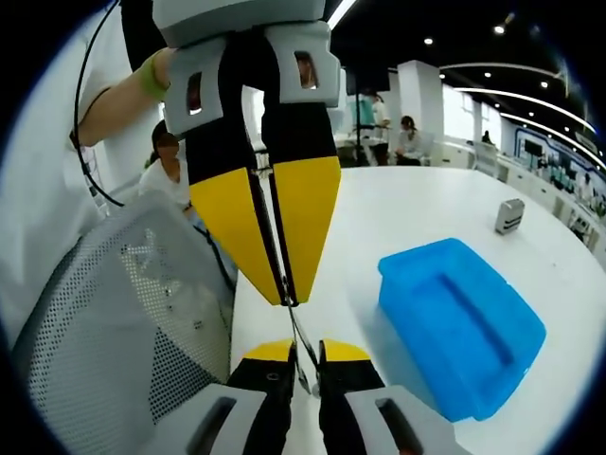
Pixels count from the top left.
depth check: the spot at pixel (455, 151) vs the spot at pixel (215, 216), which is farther the spot at pixel (455, 151)
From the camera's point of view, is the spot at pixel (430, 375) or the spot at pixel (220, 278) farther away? the spot at pixel (220, 278)
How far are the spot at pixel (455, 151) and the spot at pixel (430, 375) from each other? 357.6 cm
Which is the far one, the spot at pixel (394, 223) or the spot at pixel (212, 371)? the spot at pixel (394, 223)
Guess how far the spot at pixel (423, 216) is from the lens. 34.4 cm
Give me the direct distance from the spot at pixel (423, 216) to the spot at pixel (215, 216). 39.1 cm
